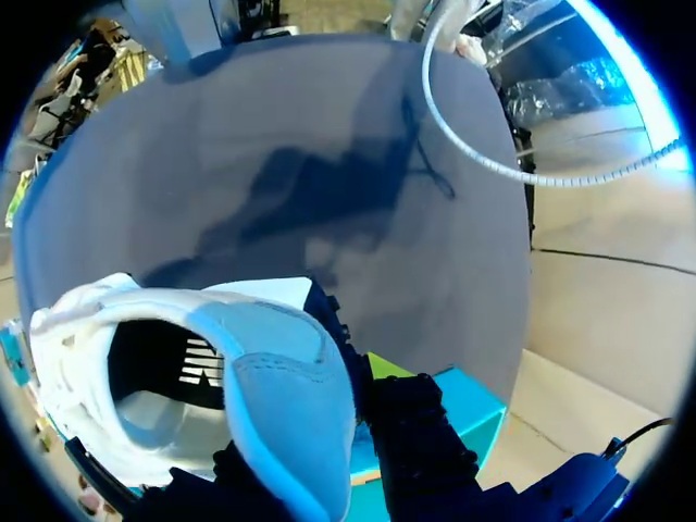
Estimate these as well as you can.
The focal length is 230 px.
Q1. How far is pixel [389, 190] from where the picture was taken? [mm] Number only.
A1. 305

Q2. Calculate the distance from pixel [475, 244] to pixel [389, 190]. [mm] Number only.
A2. 177

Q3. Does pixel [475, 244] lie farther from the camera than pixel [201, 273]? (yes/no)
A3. Yes

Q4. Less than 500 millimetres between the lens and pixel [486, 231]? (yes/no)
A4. Yes

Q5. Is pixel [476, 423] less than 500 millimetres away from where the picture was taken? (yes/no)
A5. Yes

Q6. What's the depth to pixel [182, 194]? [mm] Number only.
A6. 246

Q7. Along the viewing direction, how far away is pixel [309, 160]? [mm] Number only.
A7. 279

